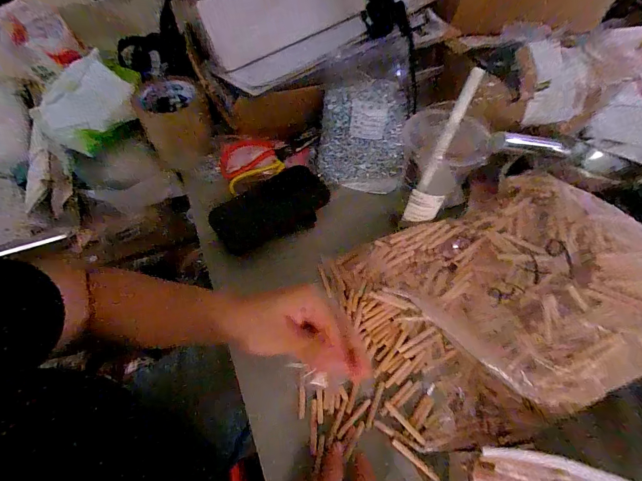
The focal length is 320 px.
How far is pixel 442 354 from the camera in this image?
360 mm

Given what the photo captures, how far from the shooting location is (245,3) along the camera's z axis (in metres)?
0.446

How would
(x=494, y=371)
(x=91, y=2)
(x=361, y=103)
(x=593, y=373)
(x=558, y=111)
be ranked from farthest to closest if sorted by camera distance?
1. (x=91, y=2)
2. (x=558, y=111)
3. (x=361, y=103)
4. (x=494, y=371)
5. (x=593, y=373)

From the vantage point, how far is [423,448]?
0.314 meters

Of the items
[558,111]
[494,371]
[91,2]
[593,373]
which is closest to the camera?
[593,373]

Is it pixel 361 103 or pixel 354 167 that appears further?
pixel 354 167

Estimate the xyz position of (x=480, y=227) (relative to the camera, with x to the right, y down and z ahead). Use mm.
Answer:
(187, -15, 377)

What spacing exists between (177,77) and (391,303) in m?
0.429

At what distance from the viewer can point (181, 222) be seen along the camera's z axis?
0.534 meters

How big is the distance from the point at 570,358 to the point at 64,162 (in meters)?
0.665

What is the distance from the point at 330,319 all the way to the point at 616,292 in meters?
0.280

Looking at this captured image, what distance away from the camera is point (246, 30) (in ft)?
1.654

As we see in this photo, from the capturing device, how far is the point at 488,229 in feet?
1.212

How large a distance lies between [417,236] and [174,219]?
0.388 m

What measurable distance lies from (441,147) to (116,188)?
1.552 feet

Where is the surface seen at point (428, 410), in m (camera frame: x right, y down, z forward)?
(0.112, 0.177, 0.335)

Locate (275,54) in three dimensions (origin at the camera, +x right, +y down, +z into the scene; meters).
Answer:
(-0.070, -0.287, 0.494)

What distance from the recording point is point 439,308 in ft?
1.244

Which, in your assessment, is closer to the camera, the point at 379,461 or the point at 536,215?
the point at 379,461

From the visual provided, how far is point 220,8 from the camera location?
445 mm

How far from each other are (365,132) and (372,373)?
301mm

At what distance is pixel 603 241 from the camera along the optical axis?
316 mm

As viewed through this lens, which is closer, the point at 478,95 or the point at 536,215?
the point at 536,215
